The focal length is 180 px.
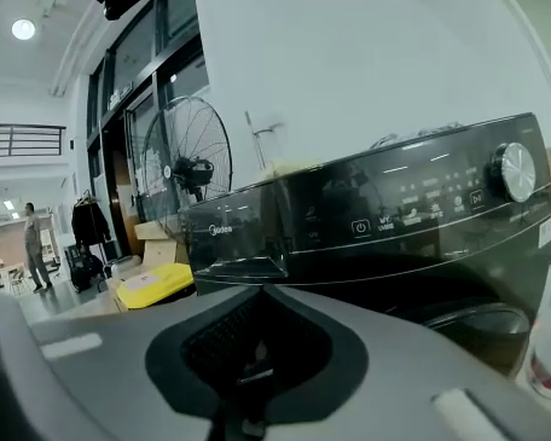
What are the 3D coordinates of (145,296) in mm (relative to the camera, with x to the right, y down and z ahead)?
(-528, 330, 637)

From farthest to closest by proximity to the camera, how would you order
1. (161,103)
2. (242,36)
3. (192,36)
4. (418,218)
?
(161,103)
(192,36)
(242,36)
(418,218)

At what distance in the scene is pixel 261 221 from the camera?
0.235 meters

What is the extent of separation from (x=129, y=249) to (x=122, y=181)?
1085mm

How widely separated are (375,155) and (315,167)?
64 mm

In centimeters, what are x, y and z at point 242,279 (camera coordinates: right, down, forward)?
(-4.9, 8.9, 26.7)

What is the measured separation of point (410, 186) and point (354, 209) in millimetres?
62

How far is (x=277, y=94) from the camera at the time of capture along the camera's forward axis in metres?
0.895

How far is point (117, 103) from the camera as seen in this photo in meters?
1.708

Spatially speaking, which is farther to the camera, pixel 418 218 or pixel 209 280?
pixel 209 280

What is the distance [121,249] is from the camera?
2.369 m

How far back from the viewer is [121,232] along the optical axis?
2.348 meters

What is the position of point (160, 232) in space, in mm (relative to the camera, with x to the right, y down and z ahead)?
(-843, 105, 1203)

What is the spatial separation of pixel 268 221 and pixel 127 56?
3974 millimetres

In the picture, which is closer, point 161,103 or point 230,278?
point 230,278

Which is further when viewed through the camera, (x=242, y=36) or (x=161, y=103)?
(x=161, y=103)

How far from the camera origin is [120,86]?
194.2 cm

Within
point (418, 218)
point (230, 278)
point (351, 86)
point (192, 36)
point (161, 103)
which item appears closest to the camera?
point (418, 218)

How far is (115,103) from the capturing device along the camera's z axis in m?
1.717

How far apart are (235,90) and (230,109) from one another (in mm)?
133

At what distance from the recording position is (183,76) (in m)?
1.531

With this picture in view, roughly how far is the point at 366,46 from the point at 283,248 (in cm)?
114.1

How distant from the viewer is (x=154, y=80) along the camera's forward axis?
57.67 inches
